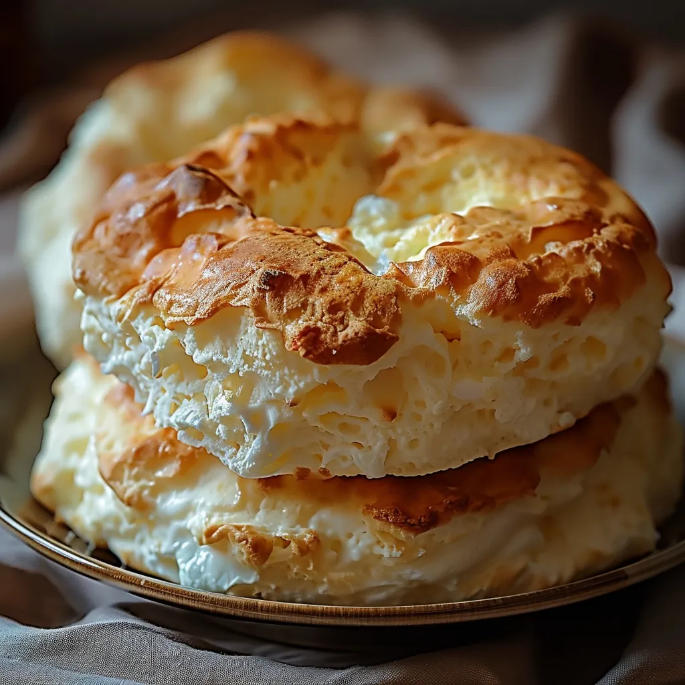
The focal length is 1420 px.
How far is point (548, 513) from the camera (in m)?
0.264
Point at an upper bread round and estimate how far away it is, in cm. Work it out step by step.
Location: (369, 296)
Edge pixels: (85, 296), (665, 296)
Apparent size = 665 - 85 = 580 px
Real size ≈ 10.3 cm
Distance from the camera = focal length · real size / apparent size = 1420 · 10.3 / 580 = 25.2 cm
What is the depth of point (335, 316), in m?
0.237
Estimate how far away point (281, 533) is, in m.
0.252
